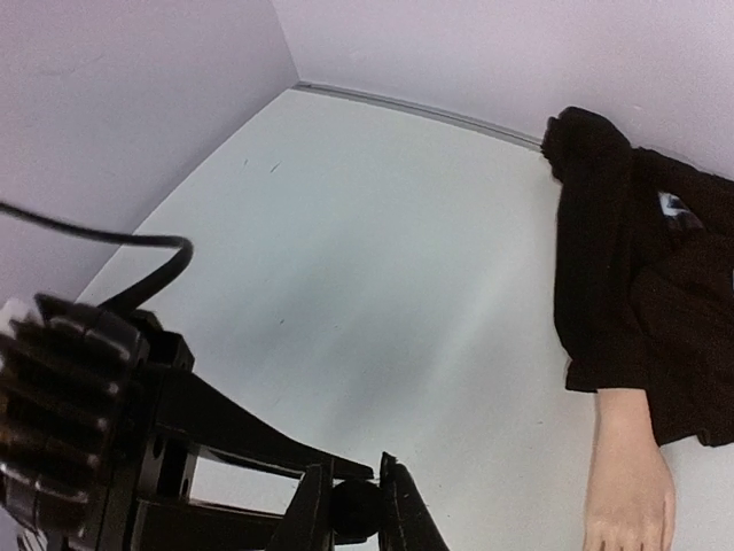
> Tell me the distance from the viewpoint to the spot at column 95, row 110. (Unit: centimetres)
44.5
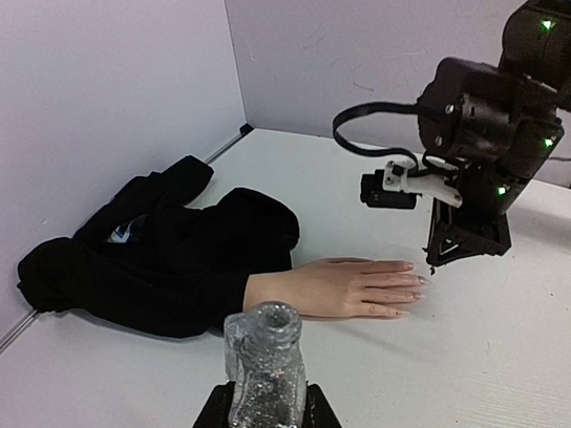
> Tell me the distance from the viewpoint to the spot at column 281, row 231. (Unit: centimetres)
49.5
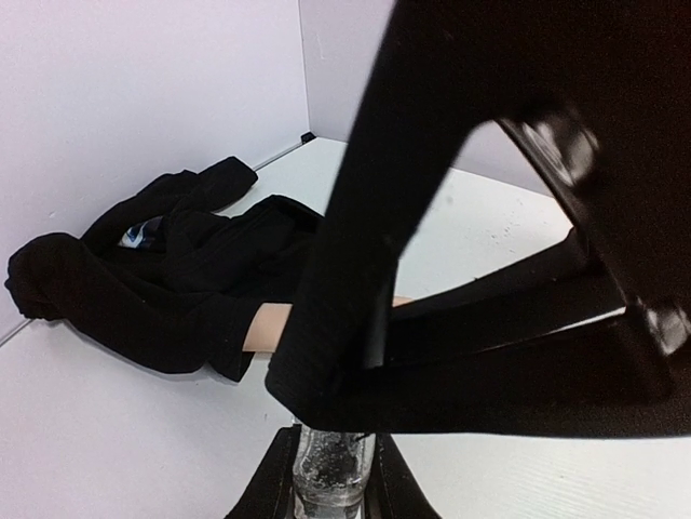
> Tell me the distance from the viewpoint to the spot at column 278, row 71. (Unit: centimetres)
64.0
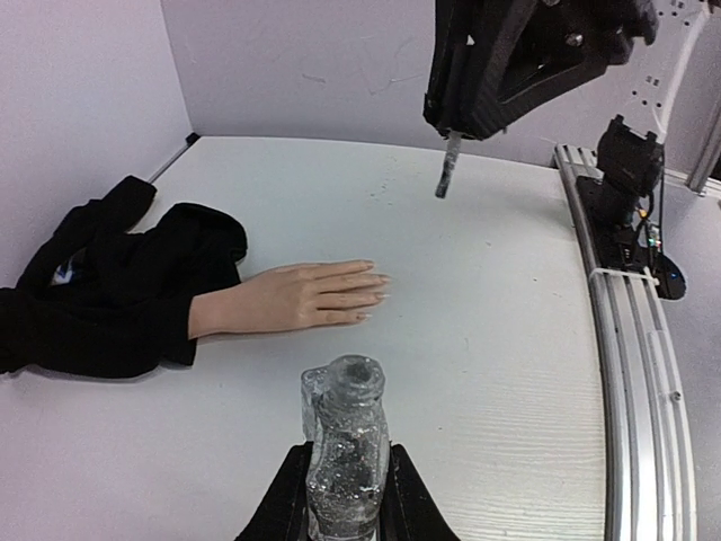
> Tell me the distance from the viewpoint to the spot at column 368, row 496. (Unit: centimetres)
6.7
